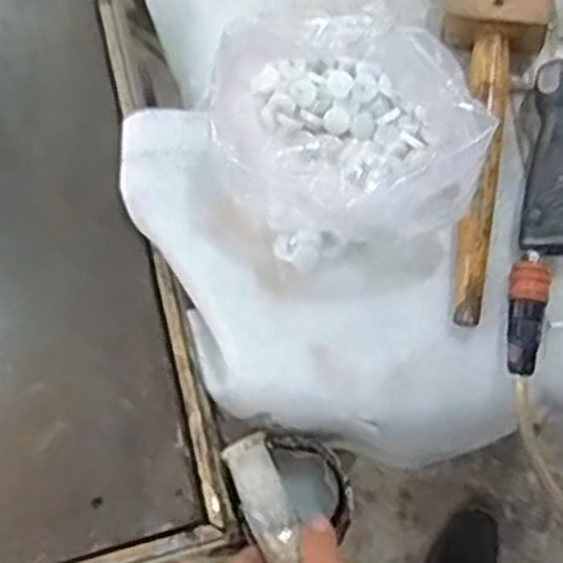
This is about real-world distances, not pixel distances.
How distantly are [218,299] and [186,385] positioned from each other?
62mm

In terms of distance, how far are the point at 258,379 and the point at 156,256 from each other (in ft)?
0.369

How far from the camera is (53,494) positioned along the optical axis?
0.567 m

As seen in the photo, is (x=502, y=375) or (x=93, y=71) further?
(x=93, y=71)

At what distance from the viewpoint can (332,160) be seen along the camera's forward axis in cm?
56.5

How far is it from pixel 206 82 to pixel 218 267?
0.165 metres

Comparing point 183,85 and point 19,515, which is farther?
point 183,85

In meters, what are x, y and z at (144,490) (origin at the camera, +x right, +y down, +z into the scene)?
(-0.087, 0.134, 0.562)

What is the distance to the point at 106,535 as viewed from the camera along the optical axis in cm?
55.3

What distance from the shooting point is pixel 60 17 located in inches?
25.86

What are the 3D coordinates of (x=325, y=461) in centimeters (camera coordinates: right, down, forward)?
(3.2, 12.6, 60.4)

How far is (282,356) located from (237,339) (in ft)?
0.108

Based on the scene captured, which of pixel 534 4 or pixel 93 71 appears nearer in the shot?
pixel 534 4

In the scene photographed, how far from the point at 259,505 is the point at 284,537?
0.028m

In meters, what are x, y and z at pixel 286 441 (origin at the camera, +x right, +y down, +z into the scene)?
(0.004, 0.112, 0.607)

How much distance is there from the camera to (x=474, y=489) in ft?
4.016

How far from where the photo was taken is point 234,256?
1.930 feet

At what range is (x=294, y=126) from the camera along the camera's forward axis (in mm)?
590

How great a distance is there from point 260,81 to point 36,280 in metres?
0.211

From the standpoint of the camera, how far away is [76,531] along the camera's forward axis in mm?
558

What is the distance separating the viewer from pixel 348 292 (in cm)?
59.1
